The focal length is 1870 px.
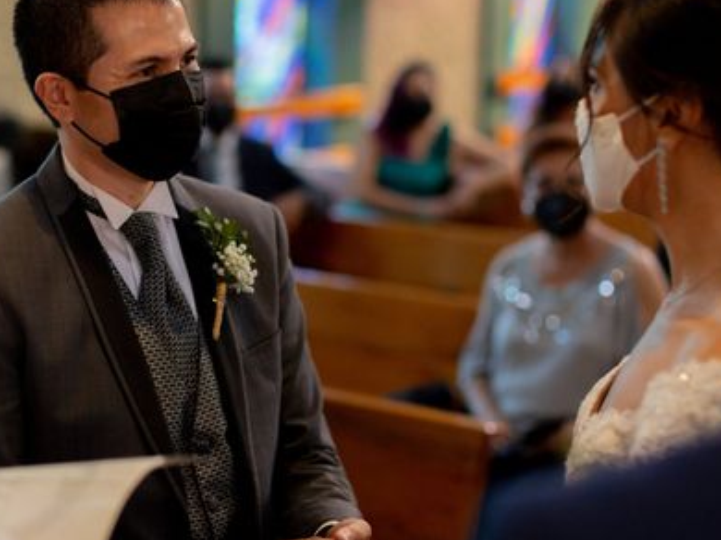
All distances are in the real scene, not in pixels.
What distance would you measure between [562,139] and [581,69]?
303 cm

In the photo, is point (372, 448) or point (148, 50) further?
point (372, 448)

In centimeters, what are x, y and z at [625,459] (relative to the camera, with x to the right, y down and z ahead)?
(35, 25, 250)

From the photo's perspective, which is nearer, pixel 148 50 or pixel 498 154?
pixel 148 50

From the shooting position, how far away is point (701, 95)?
260cm

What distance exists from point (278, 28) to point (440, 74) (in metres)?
1.35

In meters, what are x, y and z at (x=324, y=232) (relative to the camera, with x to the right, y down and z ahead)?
(-0.15, -0.16, 7.84)

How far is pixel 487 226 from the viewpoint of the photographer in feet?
30.7

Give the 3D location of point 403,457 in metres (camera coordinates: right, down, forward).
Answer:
(0.10, 0.42, 4.17)

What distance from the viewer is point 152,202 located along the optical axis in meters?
2.80

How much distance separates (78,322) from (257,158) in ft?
18.8

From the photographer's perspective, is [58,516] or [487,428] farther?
[487,428]

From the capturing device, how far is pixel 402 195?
9540 mm

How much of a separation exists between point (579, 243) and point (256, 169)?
112 inches

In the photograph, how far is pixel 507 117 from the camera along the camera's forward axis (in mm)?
12352

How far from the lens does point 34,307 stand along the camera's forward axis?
103 inches

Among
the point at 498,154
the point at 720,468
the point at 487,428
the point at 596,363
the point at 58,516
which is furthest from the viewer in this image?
the point at 498,154

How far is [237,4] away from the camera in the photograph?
10265 millimetres

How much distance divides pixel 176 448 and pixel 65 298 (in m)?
0.26

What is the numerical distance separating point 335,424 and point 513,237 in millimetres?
3031

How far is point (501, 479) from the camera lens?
5.55 meters

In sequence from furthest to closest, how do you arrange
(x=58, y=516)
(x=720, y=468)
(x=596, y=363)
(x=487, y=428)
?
(x=596, y=363) > (x=487, y=428) > (x=58, y=516) > (x=720, y=468)

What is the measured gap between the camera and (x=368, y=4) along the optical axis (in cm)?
1090
